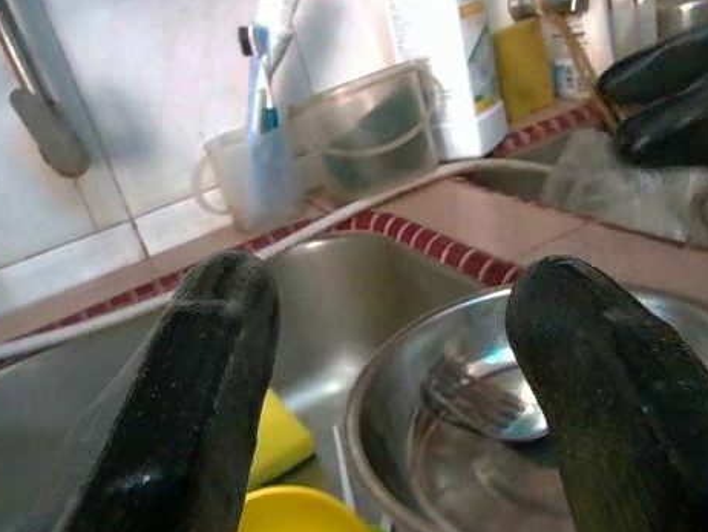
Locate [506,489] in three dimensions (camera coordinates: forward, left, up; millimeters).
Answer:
(217, -53, -78)

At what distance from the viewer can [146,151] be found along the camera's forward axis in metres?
0.516

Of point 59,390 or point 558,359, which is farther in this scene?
point 59,390

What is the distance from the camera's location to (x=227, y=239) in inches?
20.56

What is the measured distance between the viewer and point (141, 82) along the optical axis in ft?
1.642

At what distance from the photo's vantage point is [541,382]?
3.81 inches

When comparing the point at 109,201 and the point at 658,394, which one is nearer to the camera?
the point at 658,394

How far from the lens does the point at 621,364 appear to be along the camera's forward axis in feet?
0.238

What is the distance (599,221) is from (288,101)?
30.5 cm

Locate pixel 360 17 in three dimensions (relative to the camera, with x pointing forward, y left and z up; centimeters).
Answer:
(57.1, -0.6, 23.5)

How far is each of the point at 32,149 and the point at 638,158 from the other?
455 millimetres

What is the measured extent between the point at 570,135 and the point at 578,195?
7.7 centimetres

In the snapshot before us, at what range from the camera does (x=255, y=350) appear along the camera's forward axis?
0.280ft

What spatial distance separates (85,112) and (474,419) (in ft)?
1.318

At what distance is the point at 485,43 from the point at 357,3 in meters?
0.127

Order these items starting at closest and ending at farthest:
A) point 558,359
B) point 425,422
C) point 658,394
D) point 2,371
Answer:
point 658,394 → point 558,359 → point 425,422 → point 2,371

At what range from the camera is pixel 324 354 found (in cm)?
52.5

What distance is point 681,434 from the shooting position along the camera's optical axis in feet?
0.206

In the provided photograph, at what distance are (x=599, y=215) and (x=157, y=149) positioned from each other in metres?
0.401

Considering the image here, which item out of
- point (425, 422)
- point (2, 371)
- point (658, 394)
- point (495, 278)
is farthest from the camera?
point (2, 371)

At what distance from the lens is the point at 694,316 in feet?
0.754

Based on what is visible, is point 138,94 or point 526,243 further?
point 138,94

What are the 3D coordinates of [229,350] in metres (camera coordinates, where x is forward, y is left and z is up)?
(0.072, 0.015, -0.010)
